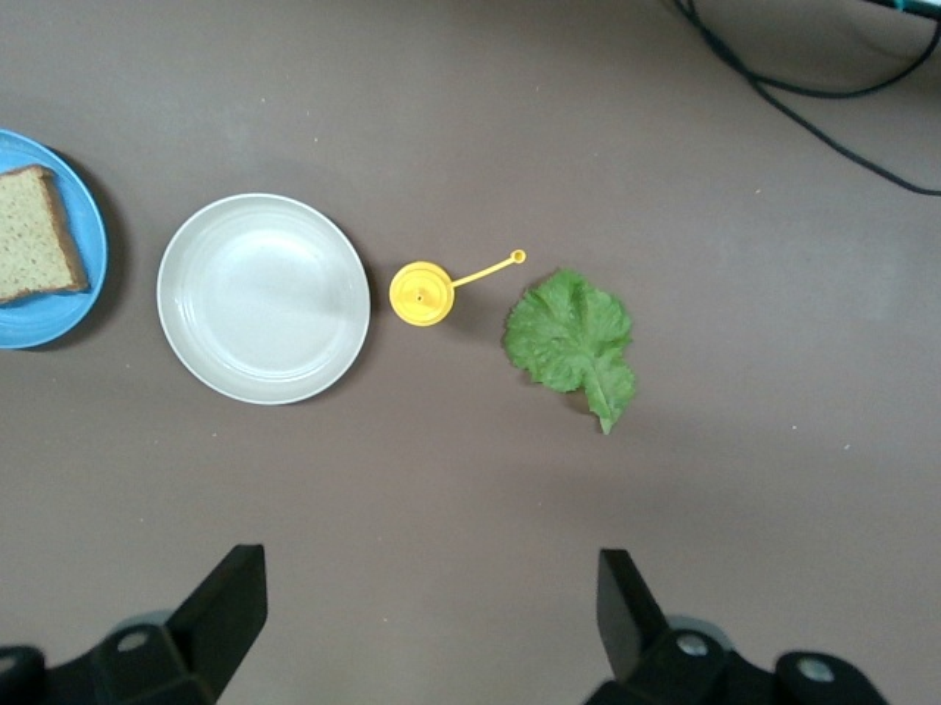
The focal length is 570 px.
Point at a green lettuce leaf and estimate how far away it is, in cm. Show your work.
Position in the image: (566, 337)
Opposite edges: (521, 299), (635, 383)
Size in the image = sqrt((635 - 521)**2 + (383 - 299)**2) = 142 px
Physical size ~ 14.4 cm
Distance from the camera = focal length * physical size / size in the image = 570 * 14.4 / 142 = 57.8 cm
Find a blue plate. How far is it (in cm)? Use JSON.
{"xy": [37, 319], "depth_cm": 54.4}
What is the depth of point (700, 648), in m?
0.102
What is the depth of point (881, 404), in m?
0.602
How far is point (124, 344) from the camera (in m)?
0.561
